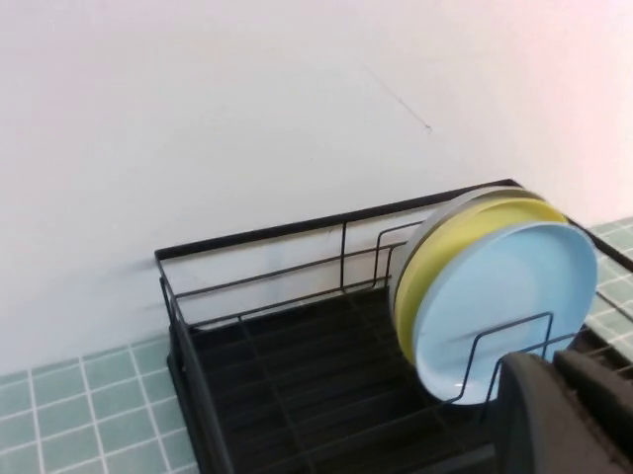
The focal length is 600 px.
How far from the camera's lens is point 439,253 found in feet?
1.63

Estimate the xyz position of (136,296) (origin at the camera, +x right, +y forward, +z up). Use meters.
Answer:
(-0.183, 0.608, -0.055)

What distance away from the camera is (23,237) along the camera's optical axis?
526mm

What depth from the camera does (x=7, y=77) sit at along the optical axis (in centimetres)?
45.3

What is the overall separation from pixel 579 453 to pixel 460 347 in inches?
18.31

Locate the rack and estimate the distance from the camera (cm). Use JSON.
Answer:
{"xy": [287, 374], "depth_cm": 59.6}

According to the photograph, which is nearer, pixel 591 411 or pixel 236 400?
pixel 591 411

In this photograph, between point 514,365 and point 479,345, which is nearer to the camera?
point 514,365

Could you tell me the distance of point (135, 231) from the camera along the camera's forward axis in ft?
1.86

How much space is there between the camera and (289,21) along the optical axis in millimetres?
514

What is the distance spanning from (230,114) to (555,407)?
1.588ft

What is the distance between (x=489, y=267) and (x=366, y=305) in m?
0.21

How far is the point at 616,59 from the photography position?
685mm

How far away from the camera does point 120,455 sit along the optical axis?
20.44 inches

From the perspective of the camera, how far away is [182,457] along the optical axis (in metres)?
0.52

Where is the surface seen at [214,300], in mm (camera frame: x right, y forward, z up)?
(-114, 652, -63)

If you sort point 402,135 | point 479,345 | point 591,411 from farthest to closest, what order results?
point 402,135 > point 479,345 > point 591,411

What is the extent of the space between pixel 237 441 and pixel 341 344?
0.16 m
